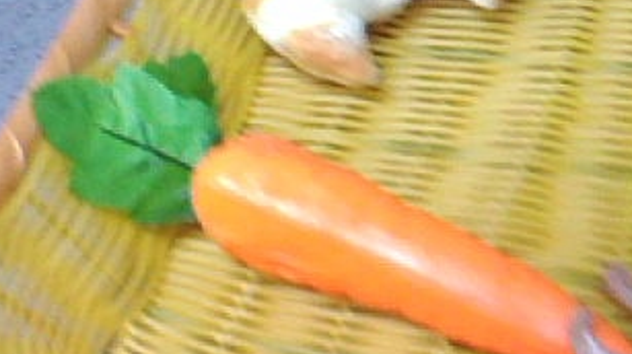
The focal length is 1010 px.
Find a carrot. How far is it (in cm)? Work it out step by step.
Location: (289, 210)
Edges: (194, 168), (571, 343)
Apparent span = sqrt((571 - 194)^2 + (343 - 168)^2) = 416 px
Physical span: about 11.7 cm
Depth = focal length * physical span / apparent span = 1010 * 11.7 / 416 = 28.4 cm
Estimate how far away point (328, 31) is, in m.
0.35
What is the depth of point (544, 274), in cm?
28.3
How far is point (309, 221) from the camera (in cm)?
29.4
